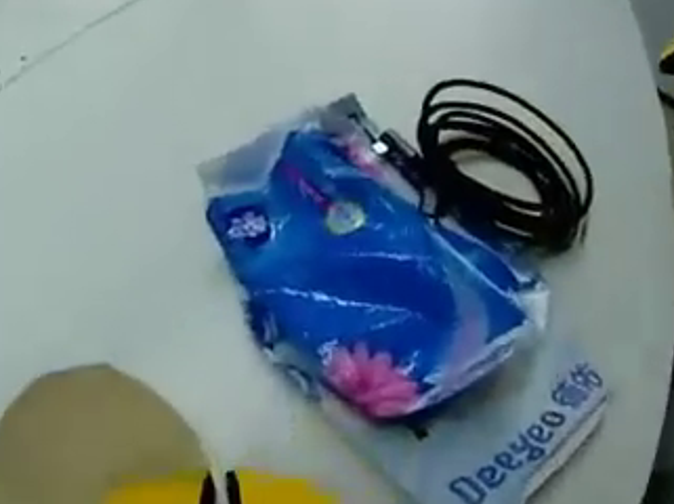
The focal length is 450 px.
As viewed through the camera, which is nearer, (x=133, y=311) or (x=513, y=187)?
(x=133, y=311)

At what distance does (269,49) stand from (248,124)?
10.3 cm

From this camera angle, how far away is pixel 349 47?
13.45 inches

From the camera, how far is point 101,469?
0.09 meters

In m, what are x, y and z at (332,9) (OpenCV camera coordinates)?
(0.009, -0.233, 0.387)

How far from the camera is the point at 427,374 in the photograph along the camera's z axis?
0.16m

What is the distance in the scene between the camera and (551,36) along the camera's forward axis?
0.40 m

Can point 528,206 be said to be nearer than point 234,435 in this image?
No

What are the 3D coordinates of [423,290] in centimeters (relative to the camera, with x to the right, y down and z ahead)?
(3.4, 1.5, 17.2)

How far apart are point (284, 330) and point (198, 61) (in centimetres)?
25.4

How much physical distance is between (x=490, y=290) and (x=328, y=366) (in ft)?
0.22

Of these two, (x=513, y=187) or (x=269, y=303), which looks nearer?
(x=269, y=303)

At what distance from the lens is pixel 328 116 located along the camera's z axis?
23.3 centimetres

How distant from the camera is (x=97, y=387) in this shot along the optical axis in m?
0.09

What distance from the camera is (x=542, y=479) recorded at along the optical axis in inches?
5.50

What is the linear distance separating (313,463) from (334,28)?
344mm

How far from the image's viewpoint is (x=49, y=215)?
0.23m
